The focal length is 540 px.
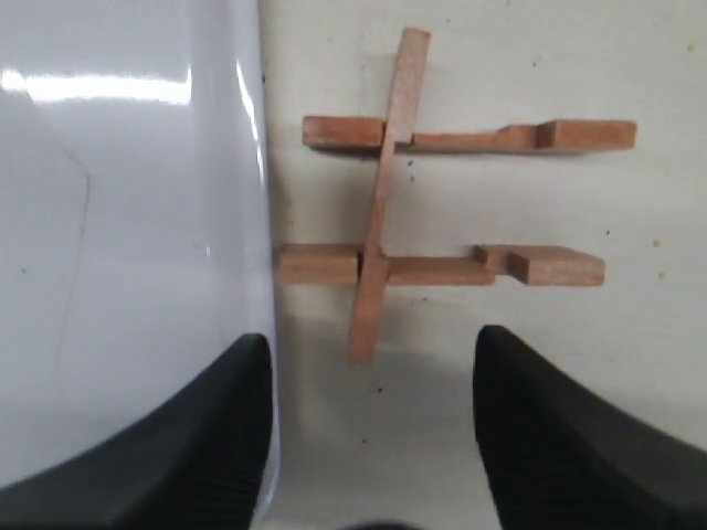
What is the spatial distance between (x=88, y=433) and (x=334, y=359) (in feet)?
0.23

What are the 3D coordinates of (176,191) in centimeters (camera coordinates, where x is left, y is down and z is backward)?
(4.7, -1.4, -14.5)

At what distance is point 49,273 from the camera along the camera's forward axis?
147 millimetres

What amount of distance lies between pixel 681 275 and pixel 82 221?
0.16 metres

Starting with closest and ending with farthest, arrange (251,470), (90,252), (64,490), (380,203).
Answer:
1. (64,490)
2. (251,470)
3. (380,203)
4. (90,252)

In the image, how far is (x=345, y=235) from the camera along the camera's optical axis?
0.488 feet

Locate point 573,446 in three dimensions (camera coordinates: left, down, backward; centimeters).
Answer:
(-2.8, 2.6, -7.0)

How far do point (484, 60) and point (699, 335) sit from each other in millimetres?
98

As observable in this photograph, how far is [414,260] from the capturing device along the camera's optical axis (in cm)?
14.6

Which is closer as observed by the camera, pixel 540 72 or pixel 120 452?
pixel 120 452

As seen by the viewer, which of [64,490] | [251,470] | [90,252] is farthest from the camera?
[90,252]

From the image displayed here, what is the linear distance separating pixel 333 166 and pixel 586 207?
70mm

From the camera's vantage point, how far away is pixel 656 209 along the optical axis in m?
0.15

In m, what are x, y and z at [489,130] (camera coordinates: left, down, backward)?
(-0.037, -0.030, -0.147)

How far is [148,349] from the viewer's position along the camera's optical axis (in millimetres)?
150

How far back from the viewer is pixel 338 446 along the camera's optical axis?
0.15m

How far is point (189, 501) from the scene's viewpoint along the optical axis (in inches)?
2.66

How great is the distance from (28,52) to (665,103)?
16.7cm

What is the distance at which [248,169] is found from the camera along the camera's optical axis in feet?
0.47

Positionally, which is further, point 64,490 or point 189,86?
point 189,86

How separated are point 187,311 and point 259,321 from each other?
2.0 cm

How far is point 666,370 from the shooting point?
6.14 inches

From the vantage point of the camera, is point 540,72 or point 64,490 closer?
point 64,490
